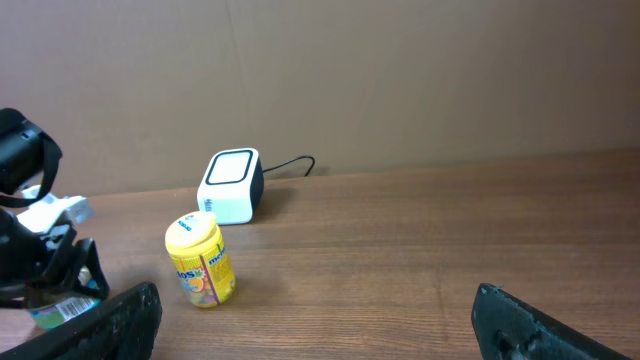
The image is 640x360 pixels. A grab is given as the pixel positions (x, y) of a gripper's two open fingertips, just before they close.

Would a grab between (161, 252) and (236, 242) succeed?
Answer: Yes

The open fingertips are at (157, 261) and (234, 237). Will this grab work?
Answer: Yes

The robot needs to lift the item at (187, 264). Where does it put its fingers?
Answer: [[160, 263], [231, 234]]

